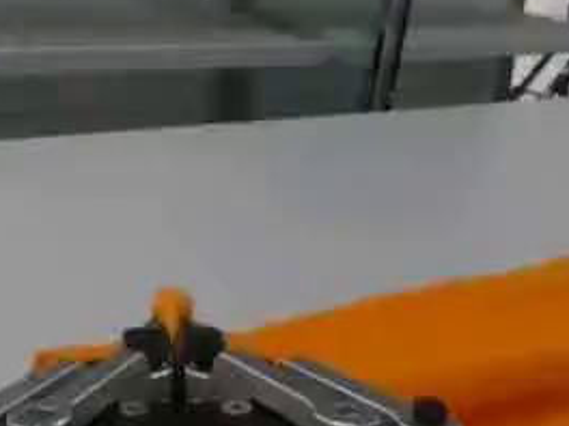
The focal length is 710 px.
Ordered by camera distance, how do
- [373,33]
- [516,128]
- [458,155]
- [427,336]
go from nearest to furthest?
1. [427,336]
2. [458,155]
3. [516,128]
4. [373,33]

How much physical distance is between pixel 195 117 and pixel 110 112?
210mm

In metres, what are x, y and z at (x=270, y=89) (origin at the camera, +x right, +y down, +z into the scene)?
(-0.034, -0.258, 1.492)

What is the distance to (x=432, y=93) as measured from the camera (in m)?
1.855

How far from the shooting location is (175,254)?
352 millimetres

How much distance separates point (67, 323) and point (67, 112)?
1.190 meters

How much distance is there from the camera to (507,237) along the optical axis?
0.444m

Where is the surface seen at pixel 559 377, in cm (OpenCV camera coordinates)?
(9.8, 6.0, 29.3)

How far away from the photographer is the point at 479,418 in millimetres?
274

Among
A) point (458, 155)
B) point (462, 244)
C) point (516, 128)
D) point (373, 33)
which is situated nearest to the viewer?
point (462, 244)

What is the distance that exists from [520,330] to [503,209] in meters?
0.176

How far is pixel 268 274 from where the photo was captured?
1.150 feet

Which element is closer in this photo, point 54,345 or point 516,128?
point 54,345

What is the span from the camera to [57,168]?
428mm

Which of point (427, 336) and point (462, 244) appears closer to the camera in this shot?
point (427, 336)

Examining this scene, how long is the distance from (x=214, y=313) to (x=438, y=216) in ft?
0.633

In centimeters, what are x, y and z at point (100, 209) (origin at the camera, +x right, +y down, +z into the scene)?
(-10.2, -0.1, 38.3)

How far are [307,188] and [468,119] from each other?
27.9 cm

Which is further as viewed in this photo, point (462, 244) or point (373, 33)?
point (373, 33)

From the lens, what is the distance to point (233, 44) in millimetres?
1192

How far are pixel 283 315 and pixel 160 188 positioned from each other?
5.63 inches

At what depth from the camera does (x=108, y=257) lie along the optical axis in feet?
1.105

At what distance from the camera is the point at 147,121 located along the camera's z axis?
1512 mm
